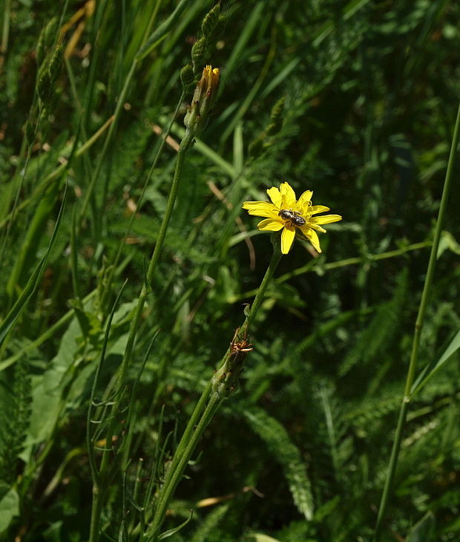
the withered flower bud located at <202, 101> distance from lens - 26 centimeters
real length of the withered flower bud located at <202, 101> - 2 centimeters
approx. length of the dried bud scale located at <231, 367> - 2 centimeters
